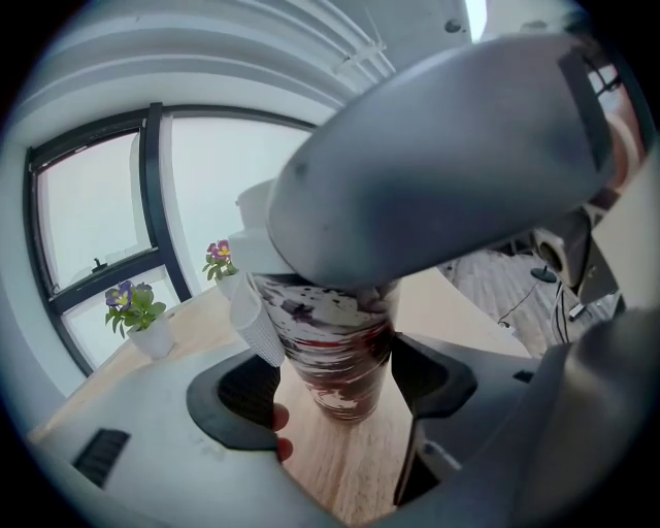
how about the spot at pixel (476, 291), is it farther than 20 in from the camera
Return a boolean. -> true
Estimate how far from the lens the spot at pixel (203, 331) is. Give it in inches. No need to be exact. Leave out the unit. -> 10
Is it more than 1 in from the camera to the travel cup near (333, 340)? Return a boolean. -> true
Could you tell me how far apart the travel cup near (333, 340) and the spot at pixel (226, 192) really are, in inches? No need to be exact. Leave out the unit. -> 46
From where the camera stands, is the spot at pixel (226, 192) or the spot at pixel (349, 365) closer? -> spot at pixel (349, 365)
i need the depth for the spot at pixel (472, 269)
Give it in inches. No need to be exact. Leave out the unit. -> 73
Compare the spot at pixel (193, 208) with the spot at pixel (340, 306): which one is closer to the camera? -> spot at pixel (340, 306)
